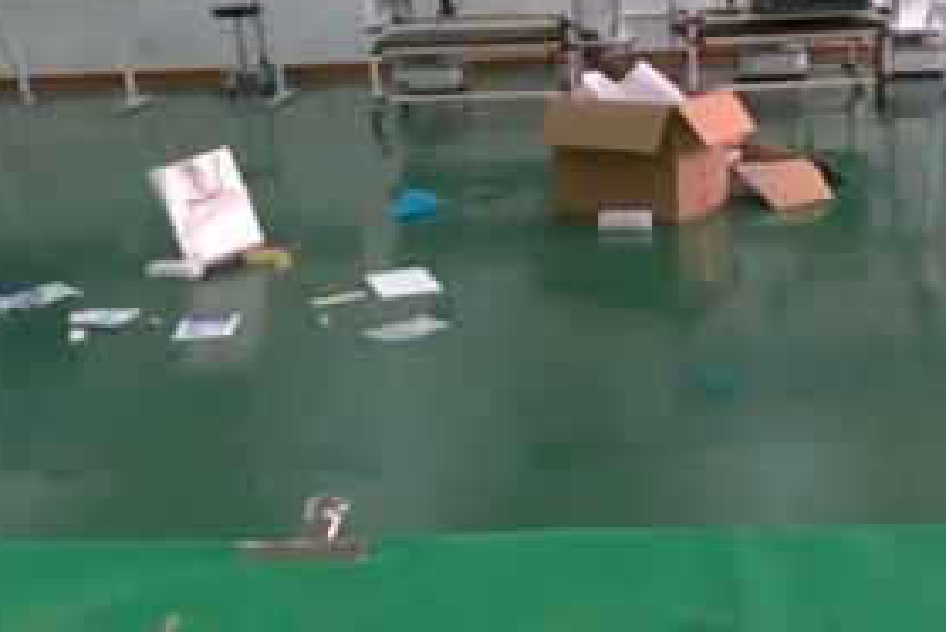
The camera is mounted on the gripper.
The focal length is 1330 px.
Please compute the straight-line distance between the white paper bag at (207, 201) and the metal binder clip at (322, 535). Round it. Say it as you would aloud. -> three hundred fifty-four centimetres
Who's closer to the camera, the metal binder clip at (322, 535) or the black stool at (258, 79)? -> the metal binder clip
